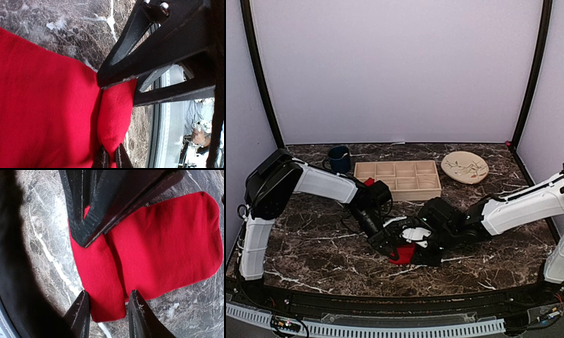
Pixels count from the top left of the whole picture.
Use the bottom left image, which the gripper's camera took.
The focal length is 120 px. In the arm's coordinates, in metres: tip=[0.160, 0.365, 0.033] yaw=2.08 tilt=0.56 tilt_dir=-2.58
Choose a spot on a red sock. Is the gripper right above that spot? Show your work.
Red sock: pixel (164, 247)
Going straight down, the gripper lands at: (110, 296)
Error right in the image ≈ 0.045 m
Error up in the image ≈ 0.036 m
Image right, in the arm's axes = (cos(yaw), sin(yaw)) = (cos(2.08), sin(2.08)) = (-0.487, 0.873)
Image up, in the arm's axes = (-sin(yaw), cos(yaw)) = (-0.873, -0.487)
Move = error right * image right + error up * image up = 0.045 * (-0.487, 0.873) + 0.036 * (-0.873, -0.487) = (-0.053, 0.022) m
New position = tip + move = (0.160, 0.365) + (-0.053, 0.022) = (0.107, 0.387) m
Length of the move = sqrt((-0.053)^2 + 0.022^2) = 0.057 m
Lined up (within 0.02 m)? 0.057 >= 0.02, so no
